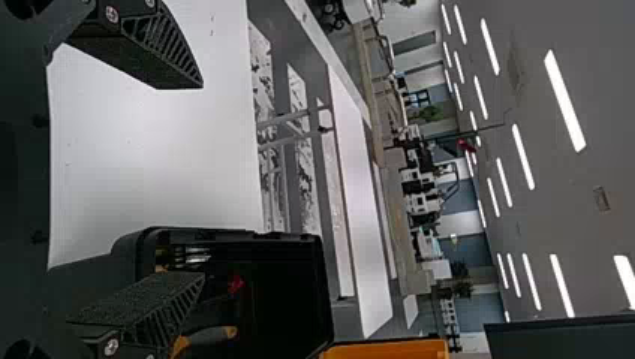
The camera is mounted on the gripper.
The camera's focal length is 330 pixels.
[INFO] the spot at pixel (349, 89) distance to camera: 547 centimeters.
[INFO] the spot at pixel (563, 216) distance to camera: 450 centimeters.
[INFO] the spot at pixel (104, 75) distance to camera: 40 centimeters.
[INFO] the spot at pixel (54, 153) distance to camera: 33 centimeters.
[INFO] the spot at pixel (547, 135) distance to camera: 451 centimeters.
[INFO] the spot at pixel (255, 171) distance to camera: 69 centimeters.
